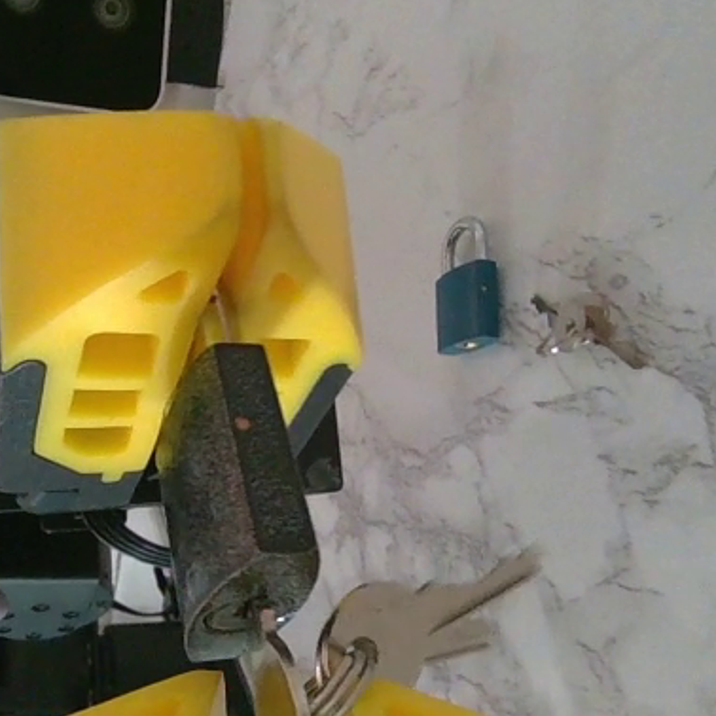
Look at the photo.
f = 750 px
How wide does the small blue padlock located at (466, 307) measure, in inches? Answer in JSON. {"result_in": 0.8}
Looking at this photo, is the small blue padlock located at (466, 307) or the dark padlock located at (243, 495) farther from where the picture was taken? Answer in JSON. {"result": "small blue padlock"}
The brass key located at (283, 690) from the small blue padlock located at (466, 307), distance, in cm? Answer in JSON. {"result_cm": 17.2}
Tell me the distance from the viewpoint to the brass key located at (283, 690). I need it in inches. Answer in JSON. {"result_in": 3.1}
